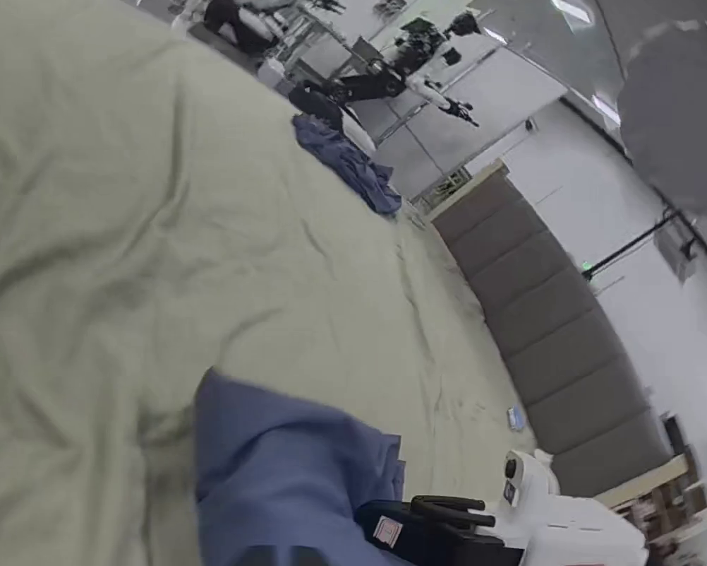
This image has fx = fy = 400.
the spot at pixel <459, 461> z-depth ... 51.2 cm
